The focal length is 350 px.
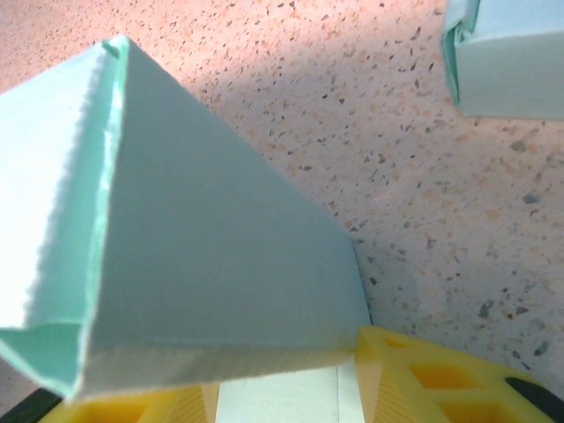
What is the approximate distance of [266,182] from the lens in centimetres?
7.7

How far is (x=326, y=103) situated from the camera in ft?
0.479

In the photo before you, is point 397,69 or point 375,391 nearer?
point 375,391

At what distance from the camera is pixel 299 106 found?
0.501 ft

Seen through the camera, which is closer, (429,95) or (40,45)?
(429,95)

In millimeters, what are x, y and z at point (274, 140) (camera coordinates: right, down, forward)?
(-4, -33, 155)

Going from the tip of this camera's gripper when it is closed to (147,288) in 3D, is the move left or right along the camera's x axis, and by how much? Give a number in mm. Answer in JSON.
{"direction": "left", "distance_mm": 18}

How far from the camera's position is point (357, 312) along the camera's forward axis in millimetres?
106

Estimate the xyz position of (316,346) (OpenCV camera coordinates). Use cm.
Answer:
(0.7, 2.9, 7.6)

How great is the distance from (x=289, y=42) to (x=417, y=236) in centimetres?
10.9

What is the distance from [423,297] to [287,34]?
0.132m

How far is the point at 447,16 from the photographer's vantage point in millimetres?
86

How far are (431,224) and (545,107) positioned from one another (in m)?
0.046

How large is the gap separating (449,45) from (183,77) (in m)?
0.150

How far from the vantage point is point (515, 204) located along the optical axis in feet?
0.346

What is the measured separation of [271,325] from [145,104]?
4.2 cm

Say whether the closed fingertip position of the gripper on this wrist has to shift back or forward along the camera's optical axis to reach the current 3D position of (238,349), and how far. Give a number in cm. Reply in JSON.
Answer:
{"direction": "back", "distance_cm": 4.0}

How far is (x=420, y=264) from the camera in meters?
0.115

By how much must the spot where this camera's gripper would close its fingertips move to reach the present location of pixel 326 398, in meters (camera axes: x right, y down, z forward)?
(0.014, 0.030, 0.027)

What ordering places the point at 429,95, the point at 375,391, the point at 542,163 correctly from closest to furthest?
1. the point at 375,391
2. the point at 542,163
3. the point at 429,95

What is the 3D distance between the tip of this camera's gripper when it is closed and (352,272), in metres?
0.034

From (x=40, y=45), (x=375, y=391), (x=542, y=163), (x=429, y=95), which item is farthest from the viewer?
(x=40, y=45)

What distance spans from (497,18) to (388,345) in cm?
8.0

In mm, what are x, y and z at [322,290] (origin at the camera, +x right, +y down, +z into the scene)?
(10, 19, 86)

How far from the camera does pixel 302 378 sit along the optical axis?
12.5 centimetres

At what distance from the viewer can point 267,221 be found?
0.072 metres

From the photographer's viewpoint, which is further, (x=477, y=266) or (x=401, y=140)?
(x=401, y=140)
